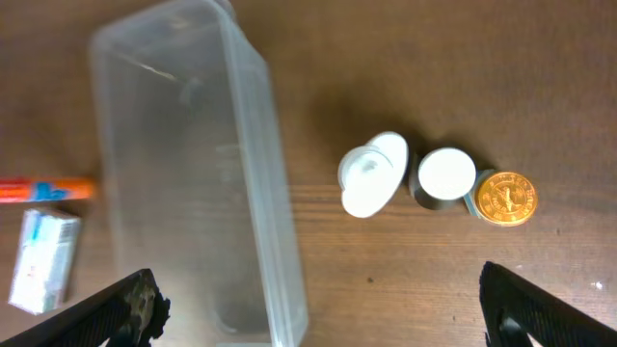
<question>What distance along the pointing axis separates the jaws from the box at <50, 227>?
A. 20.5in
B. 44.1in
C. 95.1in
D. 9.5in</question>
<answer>D. 9.5in</answer>
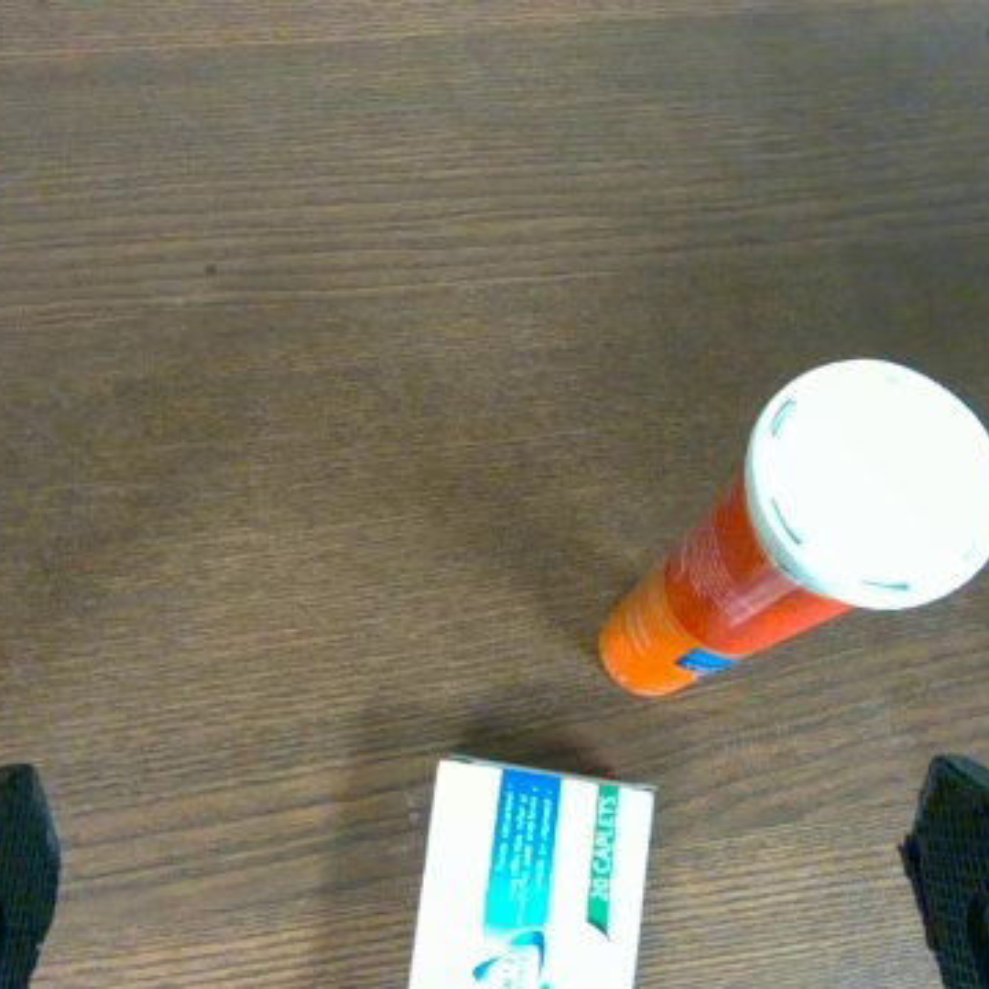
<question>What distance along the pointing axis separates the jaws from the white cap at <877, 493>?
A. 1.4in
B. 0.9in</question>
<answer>A. 1.4in</answer>
